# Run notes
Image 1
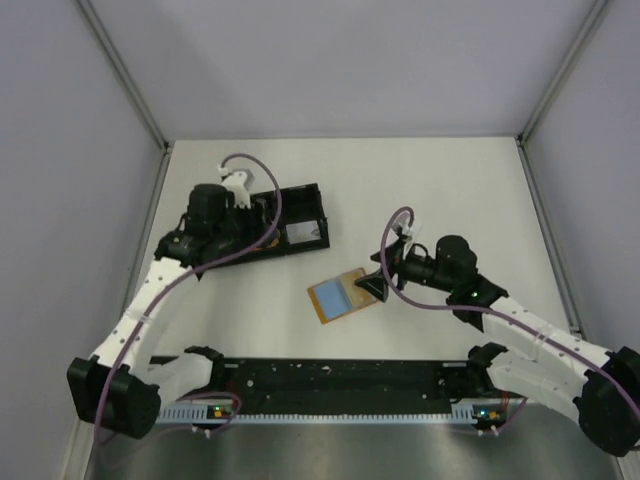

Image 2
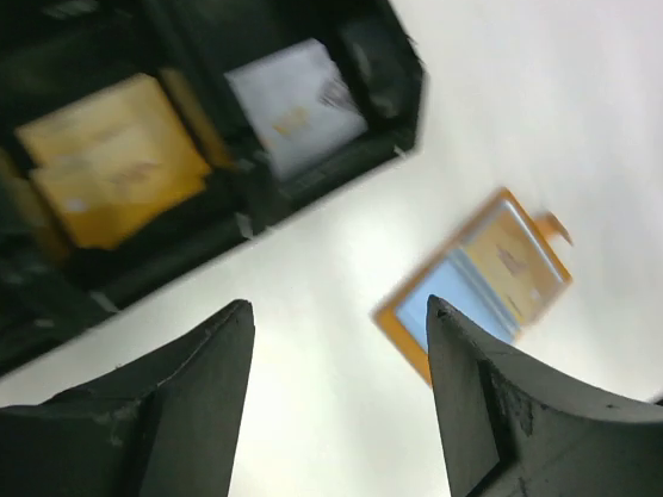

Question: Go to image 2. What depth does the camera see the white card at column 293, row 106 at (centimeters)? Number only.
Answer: 32.9

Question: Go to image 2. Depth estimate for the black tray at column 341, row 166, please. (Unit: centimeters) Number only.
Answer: 30.2

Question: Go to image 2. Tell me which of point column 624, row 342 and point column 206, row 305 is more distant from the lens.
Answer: point column 624, row 342

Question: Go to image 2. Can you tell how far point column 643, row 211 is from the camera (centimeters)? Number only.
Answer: 43.5

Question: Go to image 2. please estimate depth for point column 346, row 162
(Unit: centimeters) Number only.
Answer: 30.2

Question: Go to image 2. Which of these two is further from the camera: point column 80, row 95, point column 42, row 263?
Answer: point column 80, row 95

